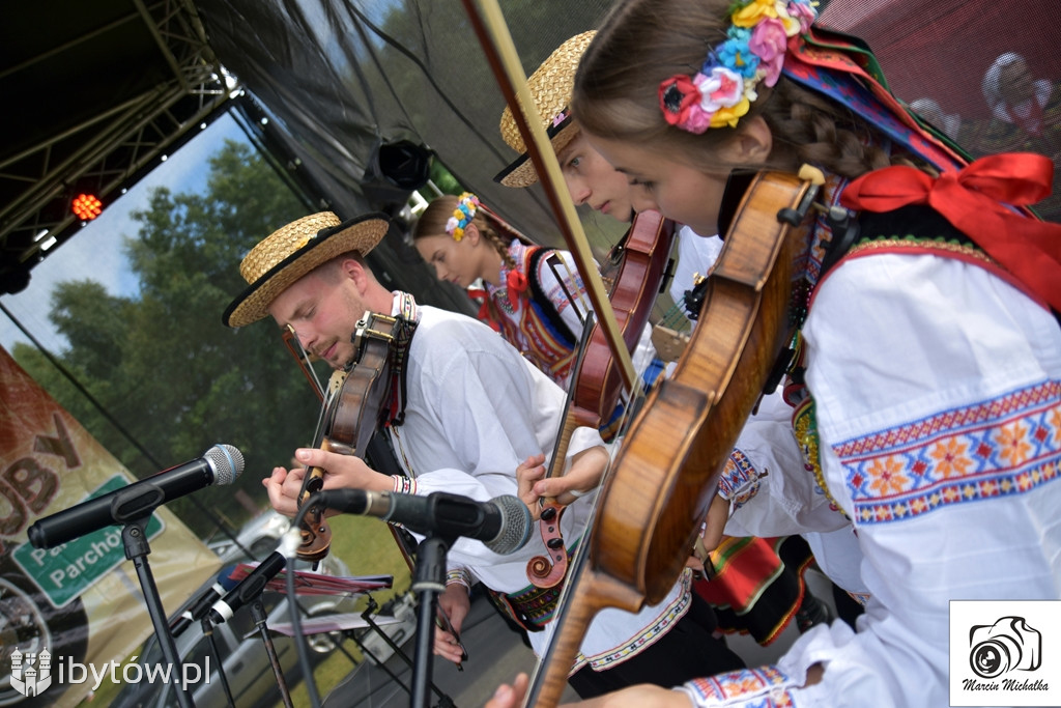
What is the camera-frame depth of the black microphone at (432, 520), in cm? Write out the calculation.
Edges: (308, 512), (531, 521)
True size across the line of sight ≈ 34.4 cm
Size in pixels = √((531 − 308)² + (521 − 512)²) = 223 px
Focal length ≈ 730 px
Distance = focal length × true size / size in pixels = 730 × 34.4 / 223 = 112.6 cm
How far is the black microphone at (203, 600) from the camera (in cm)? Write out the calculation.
Edges: (171, 634), (241, 565)
True size across the line of sight ≈ 33.6 cm
Size in pixels = √((241 − 171)² + (634 − 565)²) = 98 px
Distance = focal length × true size / size in pixels = 730 × 33.6 / 98 = 250.3 cm
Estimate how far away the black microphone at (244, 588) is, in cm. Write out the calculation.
Edges: (212, 621), (284, 557)
True size across the line of sight ≈ 30.8 cm
Size in pixels = √((284 − 212)² + (621 − 557)²) = 96 px
Distance = focal length × true size / size in pixels = 730 × 30.8 / 96 = 234.2 cm
